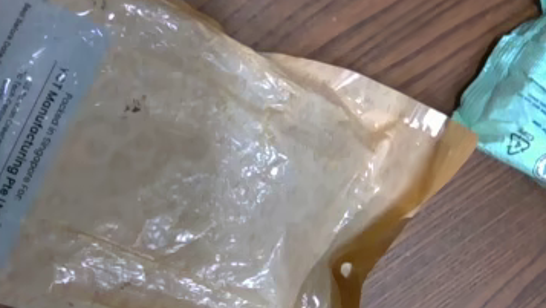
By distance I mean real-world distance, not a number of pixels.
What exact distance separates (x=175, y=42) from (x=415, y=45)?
10.4 centimetres

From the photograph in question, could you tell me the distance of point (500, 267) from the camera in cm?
25.0

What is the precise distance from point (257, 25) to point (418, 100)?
77 mm

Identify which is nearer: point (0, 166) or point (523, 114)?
point (0, 166)

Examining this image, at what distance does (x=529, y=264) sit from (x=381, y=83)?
13.3 cm

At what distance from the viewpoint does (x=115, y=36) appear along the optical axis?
151 mm

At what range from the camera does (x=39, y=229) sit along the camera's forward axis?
5.96 inches

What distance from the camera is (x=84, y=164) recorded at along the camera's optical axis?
15.3cm

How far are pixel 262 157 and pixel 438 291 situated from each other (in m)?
0.13

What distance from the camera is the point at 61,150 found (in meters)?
0.15

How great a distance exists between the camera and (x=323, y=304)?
205 mm

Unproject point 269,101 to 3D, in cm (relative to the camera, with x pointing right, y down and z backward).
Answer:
(-0.1, -1.7, -17.0)

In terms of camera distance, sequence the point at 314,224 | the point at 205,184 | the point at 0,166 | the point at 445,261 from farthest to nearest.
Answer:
the point at 445,261, the point at 314,224, the point at 205,184, the point at 0,166

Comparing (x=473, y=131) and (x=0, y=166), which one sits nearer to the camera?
(x=0, y=166)

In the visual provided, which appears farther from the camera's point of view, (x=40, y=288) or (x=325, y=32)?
(x=325, y=32)

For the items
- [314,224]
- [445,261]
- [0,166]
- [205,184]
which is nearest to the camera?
[0,166]

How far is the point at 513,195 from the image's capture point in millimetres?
239

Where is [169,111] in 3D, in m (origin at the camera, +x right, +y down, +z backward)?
(-0.033, -0.013, -0.159)

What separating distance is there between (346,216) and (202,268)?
0.06 metres

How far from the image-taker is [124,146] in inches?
6.14

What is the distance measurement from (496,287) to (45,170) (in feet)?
0.73

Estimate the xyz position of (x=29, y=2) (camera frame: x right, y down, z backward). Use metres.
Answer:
(-0.069, -0.043, -0.146)

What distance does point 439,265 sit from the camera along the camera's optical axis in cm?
24.2
